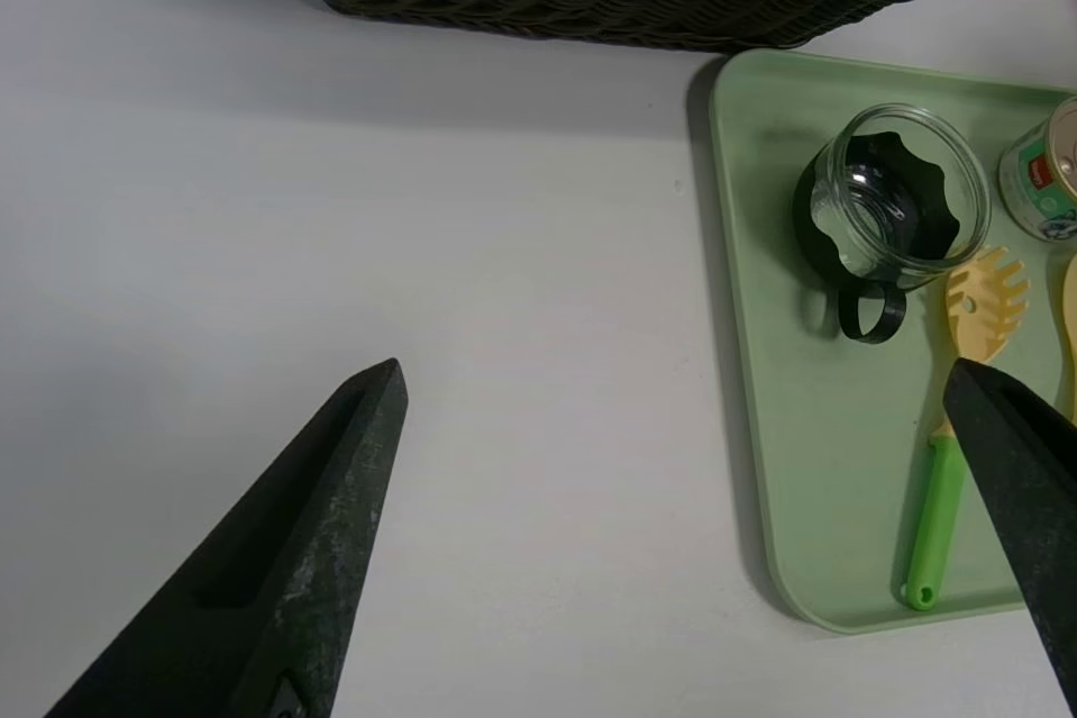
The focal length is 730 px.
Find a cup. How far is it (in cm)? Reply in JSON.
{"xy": [893, 189], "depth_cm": 33.1}
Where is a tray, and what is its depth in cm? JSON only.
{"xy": [838, 391], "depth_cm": 32.3}
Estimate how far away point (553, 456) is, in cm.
28.4
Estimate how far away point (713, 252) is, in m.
0.323
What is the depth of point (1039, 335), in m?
0.363
